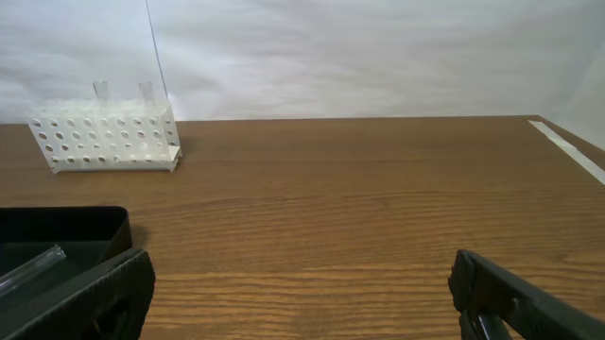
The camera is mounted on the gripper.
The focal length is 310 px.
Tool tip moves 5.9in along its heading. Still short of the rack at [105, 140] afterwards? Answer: yes
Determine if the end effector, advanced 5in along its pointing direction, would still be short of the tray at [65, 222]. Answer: yes
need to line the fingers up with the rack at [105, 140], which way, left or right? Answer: left
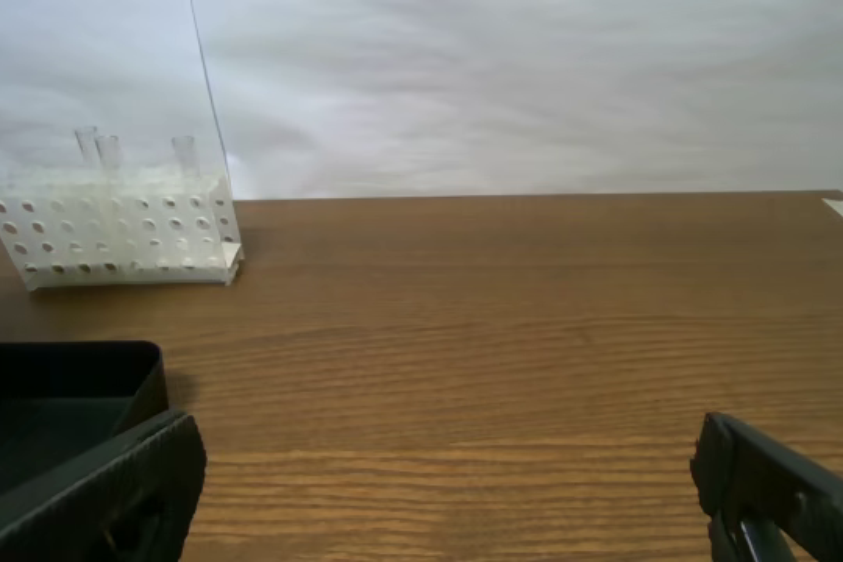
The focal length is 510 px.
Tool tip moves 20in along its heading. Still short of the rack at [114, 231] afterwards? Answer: no
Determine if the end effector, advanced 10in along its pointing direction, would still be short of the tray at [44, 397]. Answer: no
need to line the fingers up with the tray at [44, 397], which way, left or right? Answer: left
